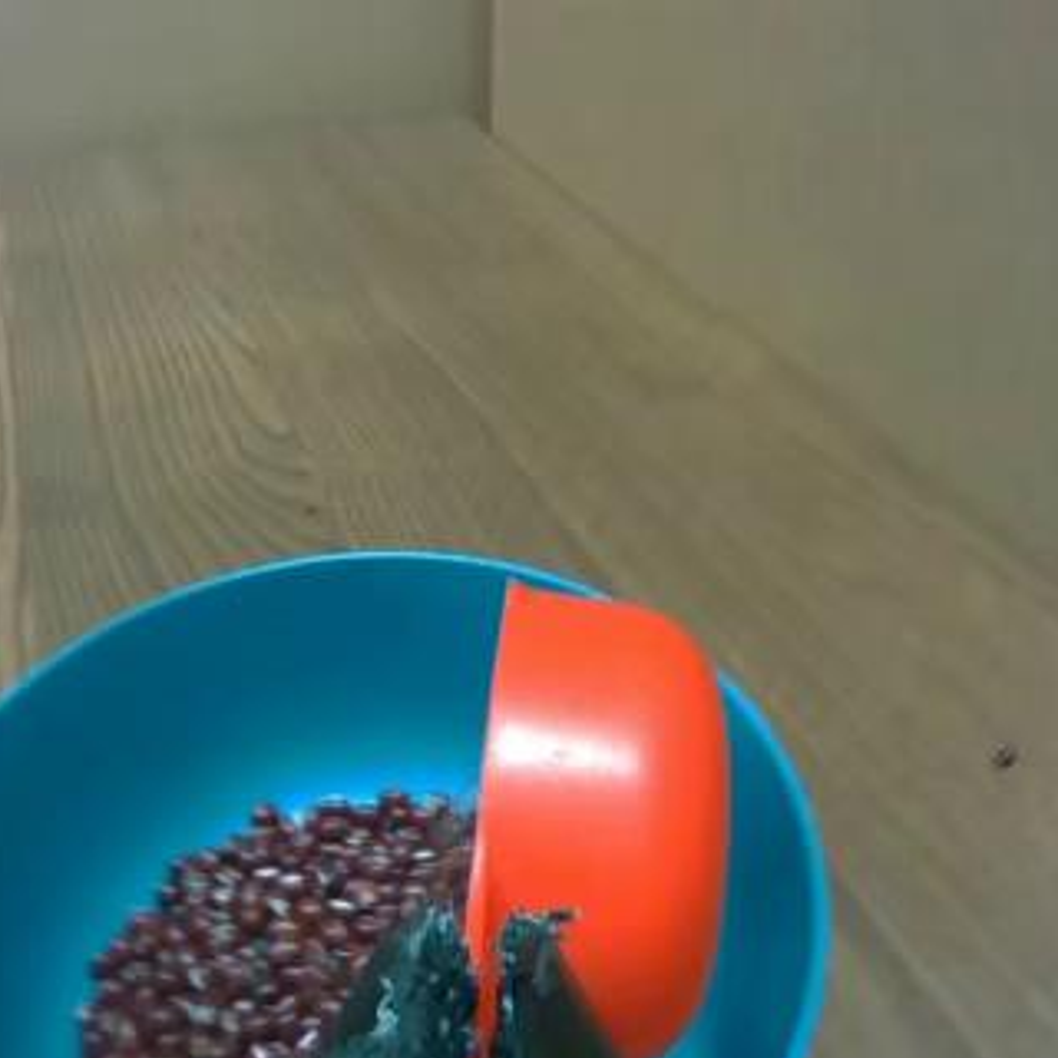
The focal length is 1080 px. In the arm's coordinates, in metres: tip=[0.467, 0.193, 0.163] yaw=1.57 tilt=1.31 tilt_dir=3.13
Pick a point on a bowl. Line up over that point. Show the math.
Bowl: at (282, 689)
Going straight down, the gripper lands: below the picture
Gap right in the picture ≈ -0.050 m
Gap up in the picture ≈ 0.138 m
Picture right, in the arm's axes = (cos(yaw), sin(yaw)) = (cos(1.57), sin(1.57)) = (0.001, 1.000)
Picture up, in the arm's axes = (-sin(yaw), cos(yaw)) = (-1.000, 0.001)
Move = gap right × picture right + gap up × picture up = -0.050 × (0.001, 1.000) + 0.138 × (-1.000, 0.001) = (-0.138, -0.050) m
Target = tip + move = (0.467, 0.193) + (-0.138, -0.050) = (0.329, 0.143) m
Length of the move = √((-0.138)² + (-0.050)²) = 0.147 m
Lined up before the move (within 0.02 m)? 0.147 ≥ 0.02, so no
